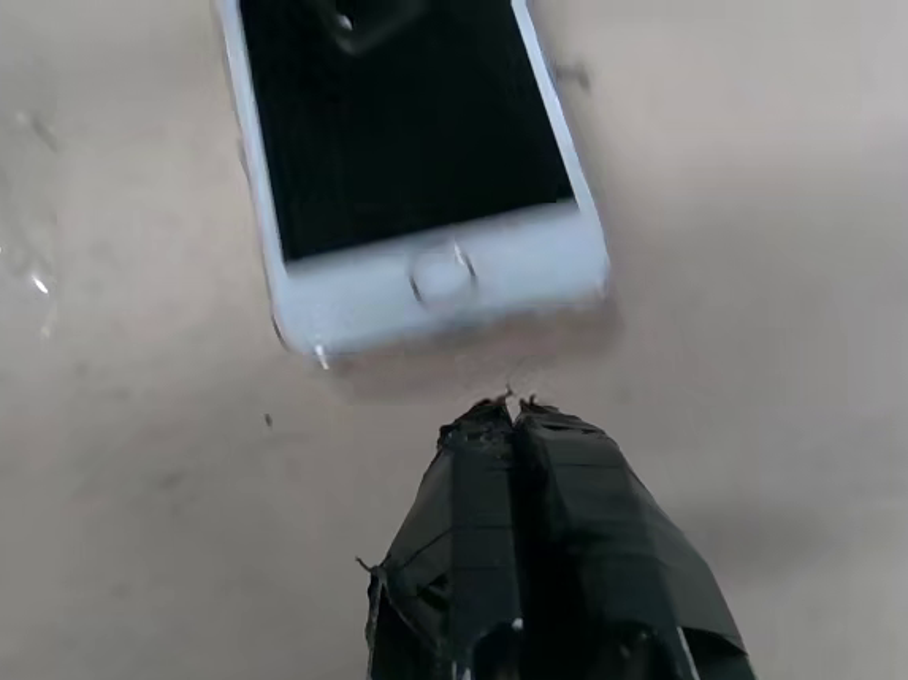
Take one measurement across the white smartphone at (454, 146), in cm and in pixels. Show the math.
Actual size ≈ 6.0 cm
Opposite edges: (250, 185), (566, 126)
Size in pixels = √((566 − 250)² + (185 − 126)²) = 321 px
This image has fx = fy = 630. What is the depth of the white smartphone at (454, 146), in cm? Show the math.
Depth = focal length × actual size ÷ size in pixels = 630 × 6.0 ÷ 321 = 11.8 cm
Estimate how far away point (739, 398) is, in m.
0.11
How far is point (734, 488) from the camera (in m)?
0.11
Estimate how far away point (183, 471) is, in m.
0.11
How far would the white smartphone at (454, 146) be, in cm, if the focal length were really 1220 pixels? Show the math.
Depth = focal length × actual size ÷ size in pixels = 1220 × 6.0 ÷ 321 = 22.8 cm
